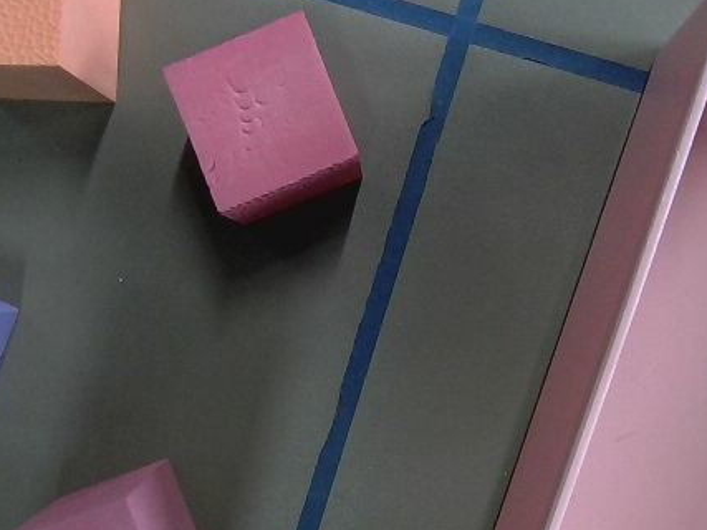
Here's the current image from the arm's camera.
Please tell me whether the spot at (5, 428) or the spot at (620, 270) is farther from the camera.
The spot at (5, 428)
Guess how far the spot at (686, 441) is from the lens. Round it.
0.35 m
what is distance of the spot at (68, 491) to the camera
Round it.
0.36 m
Between the spot at (593, 0) and the spot at (58, 35), what's closest to the camera?
The spot at (58, 35)
Depth to the spot at (533, 497), please. Round it.
0.29 m
If I drew a straight line from the spot at (5, 428) to the spot at (686, 441), how long would it be? Round it.
0.32 m
